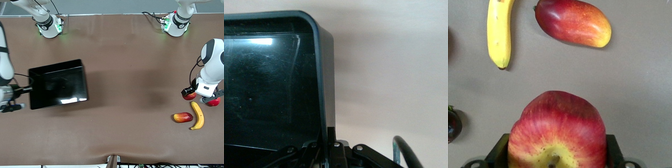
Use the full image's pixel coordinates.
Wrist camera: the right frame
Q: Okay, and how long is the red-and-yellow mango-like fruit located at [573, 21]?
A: About 0.116 metres, I think.
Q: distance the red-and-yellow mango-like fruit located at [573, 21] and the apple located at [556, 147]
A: I'd say 0.210 metres.
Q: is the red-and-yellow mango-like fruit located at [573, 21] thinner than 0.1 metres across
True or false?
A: True
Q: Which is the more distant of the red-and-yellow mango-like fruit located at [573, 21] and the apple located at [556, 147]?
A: The red-and-yellow mango-like fruit.
